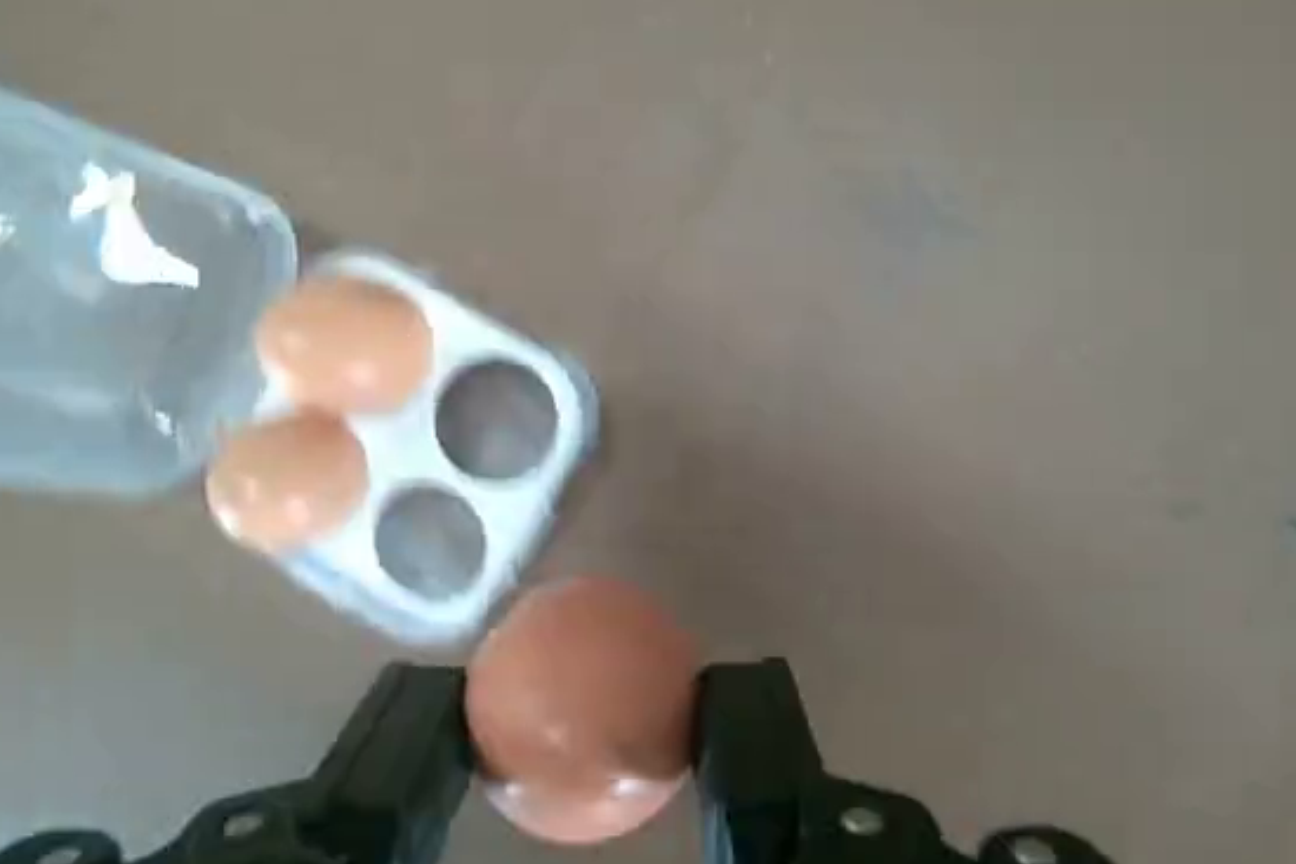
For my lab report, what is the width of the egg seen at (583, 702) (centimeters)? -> 3.1
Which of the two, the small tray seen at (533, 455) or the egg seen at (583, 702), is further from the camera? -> small tray
